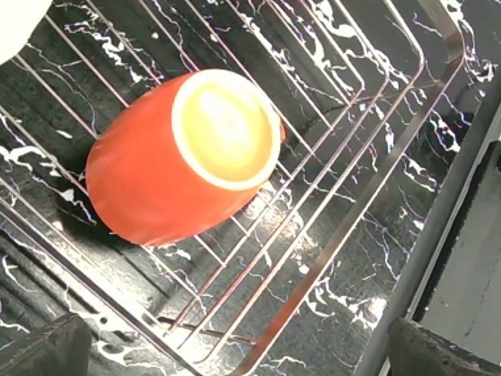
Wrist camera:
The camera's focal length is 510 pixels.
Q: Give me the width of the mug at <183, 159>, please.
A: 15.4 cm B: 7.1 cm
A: B
